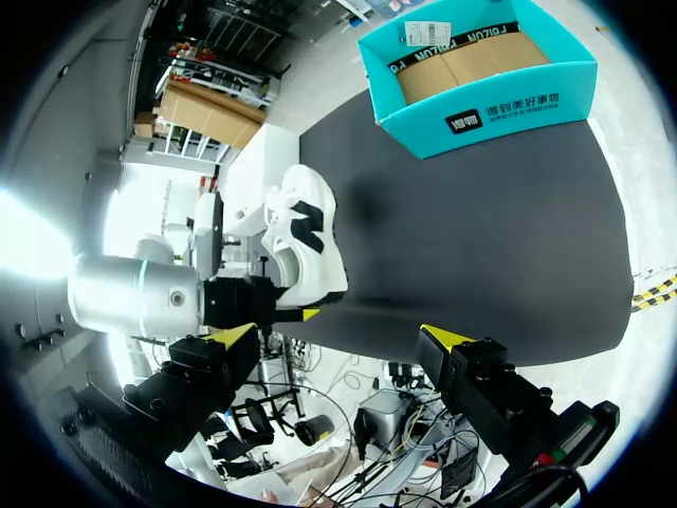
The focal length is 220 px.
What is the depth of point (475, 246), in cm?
33.6
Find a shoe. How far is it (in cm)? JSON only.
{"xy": [302, 248], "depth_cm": 35.7}
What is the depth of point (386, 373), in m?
1.136
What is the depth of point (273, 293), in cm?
30.8
